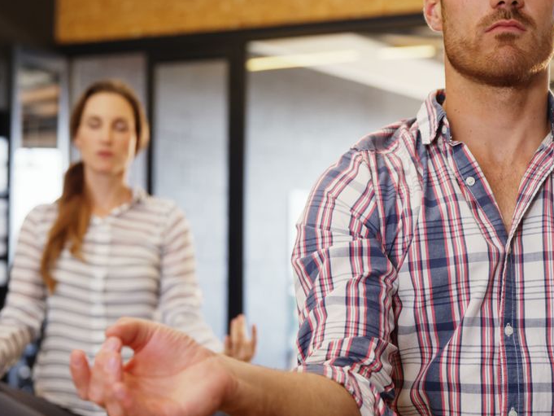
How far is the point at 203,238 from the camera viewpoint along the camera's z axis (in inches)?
206

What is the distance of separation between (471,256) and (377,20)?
3691 mm

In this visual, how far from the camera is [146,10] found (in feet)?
18.0

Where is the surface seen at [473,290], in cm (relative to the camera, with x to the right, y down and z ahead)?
(26, 11, 129)

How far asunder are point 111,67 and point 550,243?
4.65 meters

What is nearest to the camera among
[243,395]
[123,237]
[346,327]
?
[243,395]

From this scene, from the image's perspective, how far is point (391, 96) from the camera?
488 centimetres

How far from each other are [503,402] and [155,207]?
5.26 ft

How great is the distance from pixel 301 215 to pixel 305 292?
4.7 inches

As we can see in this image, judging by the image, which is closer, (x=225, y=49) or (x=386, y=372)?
(x=386, y=372)

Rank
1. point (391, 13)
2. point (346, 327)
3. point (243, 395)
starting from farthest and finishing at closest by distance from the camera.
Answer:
point (391, 13) → point (346, 327) → point (243, 395)

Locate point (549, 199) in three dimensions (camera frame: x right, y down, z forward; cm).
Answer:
(38, -1, 135)

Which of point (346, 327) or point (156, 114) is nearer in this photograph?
point (346, 327)

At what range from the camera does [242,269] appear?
5107 mm

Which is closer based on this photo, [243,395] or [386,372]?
[243,395]

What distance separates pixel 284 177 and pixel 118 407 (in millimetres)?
4449

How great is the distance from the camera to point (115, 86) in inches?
113

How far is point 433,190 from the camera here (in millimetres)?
1353

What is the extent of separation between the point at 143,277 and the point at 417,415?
140 centimetres

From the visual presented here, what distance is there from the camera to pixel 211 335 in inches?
97.3

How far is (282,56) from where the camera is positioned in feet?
16.9

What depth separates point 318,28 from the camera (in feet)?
16.4

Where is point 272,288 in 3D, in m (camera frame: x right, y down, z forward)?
(-0.02, 0.43, 5.17)
